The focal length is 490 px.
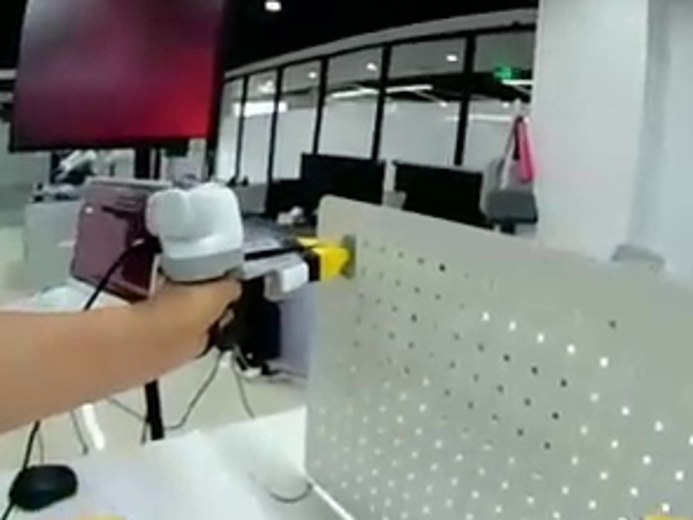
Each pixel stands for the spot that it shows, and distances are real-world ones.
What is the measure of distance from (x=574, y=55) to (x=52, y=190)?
4263 millimetres

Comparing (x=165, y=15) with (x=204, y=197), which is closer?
(x=204, y=197)

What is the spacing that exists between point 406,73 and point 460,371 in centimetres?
451.7

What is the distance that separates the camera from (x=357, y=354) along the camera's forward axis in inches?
19.79

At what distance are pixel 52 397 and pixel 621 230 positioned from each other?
2528 millimetres

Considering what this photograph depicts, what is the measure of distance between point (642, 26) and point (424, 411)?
256.4 cm

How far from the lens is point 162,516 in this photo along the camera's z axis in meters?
0.51

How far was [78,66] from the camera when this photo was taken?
75.1cm

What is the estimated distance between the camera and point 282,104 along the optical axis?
227.22 inches

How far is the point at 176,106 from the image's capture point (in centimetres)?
65.9

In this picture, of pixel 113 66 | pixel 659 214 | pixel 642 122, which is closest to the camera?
pixel 113 66

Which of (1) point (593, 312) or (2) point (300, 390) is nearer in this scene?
(1) point (593, 312)

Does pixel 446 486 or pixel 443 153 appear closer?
pixel 446 486

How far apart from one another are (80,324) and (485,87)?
3948 mm

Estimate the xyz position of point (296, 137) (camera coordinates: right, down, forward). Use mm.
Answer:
(-591, -1427, 5608)

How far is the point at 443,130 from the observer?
13.631 ft

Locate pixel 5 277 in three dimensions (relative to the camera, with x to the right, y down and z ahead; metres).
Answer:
(-3.199, 0.094, 3.843)

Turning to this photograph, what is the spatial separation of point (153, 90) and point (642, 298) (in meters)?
0.69

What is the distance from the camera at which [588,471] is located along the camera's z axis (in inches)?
11.43

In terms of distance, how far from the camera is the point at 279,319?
9.040 ft

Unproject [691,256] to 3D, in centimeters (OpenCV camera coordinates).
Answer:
(179.7, -5.3, 213.8)

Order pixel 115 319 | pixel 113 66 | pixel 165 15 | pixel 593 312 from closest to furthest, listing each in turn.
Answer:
pixel 593 312, pixel 115 319, pixel 165 15, pixel 113 66

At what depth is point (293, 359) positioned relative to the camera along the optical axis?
2.71 metres
